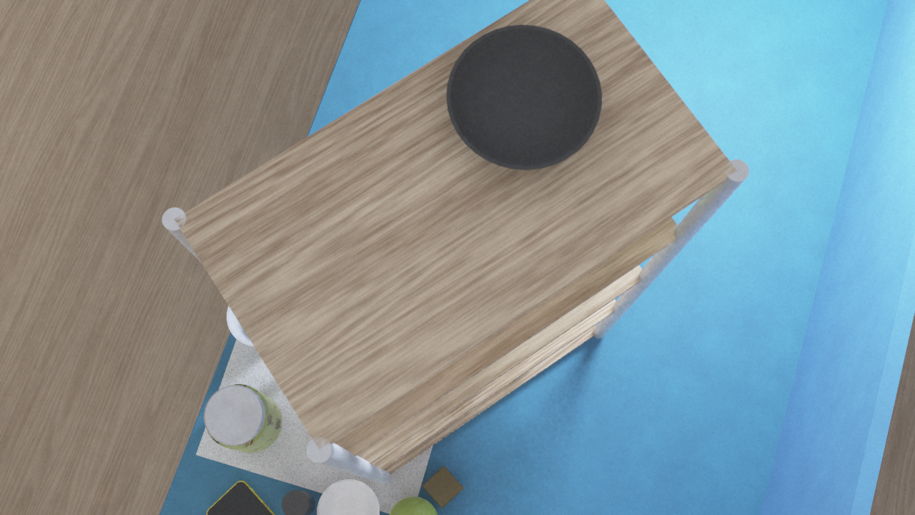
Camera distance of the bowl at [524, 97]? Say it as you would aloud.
Seventy-seven centimetres
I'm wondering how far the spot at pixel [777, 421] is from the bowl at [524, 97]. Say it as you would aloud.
Eighty-seven centimetres
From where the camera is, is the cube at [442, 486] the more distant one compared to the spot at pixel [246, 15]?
No
